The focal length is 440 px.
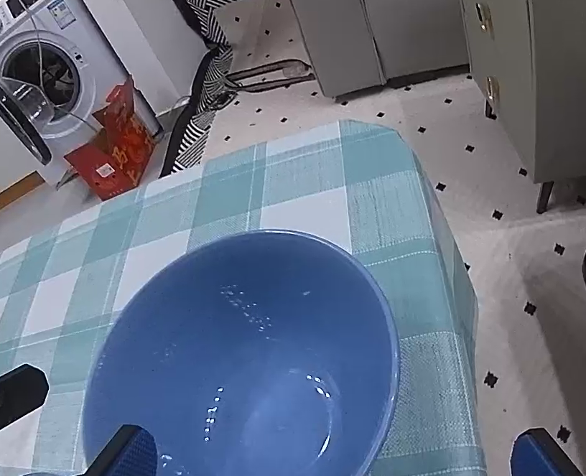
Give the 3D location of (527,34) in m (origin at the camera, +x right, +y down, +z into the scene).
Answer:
(0.327, -0.313, 0.530)

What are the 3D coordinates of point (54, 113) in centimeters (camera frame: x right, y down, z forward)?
(-86.6, -48.0, 139.4)

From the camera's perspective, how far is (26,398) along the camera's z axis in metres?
0.150

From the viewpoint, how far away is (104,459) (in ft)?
0.283

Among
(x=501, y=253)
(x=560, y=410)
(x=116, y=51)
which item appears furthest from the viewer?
(x=116, y=51)

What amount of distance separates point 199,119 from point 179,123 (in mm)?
76

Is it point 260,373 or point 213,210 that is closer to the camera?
point 260,373

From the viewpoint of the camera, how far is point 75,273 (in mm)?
451

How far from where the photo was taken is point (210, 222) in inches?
16.12

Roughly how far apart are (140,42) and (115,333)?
1.440 m

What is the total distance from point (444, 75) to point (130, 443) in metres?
1.379

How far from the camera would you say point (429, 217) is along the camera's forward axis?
320mm

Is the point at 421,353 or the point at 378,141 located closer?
the point at 421,353

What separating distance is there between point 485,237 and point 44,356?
77.9 centimetres

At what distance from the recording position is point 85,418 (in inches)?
7.97

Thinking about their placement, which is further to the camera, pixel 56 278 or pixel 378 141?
pixel 56 278

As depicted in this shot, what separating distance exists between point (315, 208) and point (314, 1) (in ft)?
3.030

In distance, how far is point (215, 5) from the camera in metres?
1.753

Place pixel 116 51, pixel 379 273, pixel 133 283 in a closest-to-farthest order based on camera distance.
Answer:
pixel 379 273 → pixel 133 283 → pixel 116 51

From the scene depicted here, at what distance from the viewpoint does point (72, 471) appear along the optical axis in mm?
286

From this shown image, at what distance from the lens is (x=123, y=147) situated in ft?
4.676

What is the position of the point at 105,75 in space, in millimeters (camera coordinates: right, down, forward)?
(-683, -612, 1435)

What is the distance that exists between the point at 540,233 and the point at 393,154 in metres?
0.566
